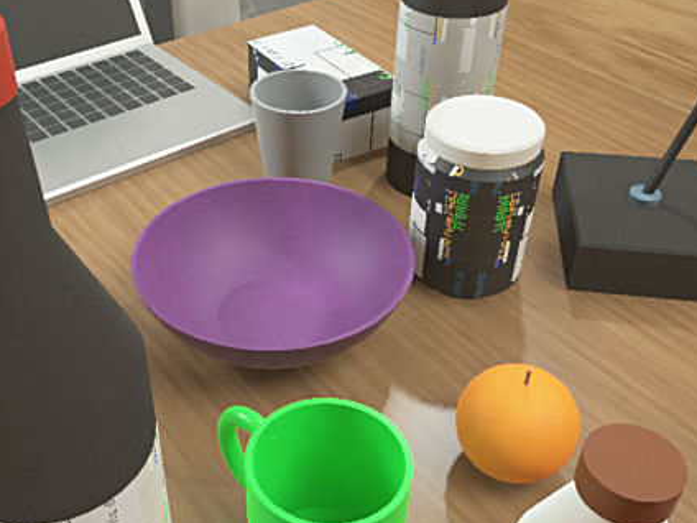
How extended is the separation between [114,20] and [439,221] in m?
0.482

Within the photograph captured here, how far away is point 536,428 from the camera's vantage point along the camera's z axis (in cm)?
44.4

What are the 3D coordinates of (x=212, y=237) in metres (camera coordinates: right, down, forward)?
(-0.097, -0.017, 0.605)

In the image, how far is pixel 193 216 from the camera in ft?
1.957

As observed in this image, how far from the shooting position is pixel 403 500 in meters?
0.367

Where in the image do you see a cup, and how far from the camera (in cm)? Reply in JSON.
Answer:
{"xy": [298, 134], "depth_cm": 64.5}

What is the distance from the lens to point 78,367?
0.819 feet

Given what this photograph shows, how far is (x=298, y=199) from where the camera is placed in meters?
0.618

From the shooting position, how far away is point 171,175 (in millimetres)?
716

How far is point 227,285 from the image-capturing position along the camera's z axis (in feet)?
1.955

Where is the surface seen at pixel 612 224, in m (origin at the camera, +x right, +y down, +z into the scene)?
(0.178, -0.025, 0.610)

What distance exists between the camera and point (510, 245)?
0.577 m
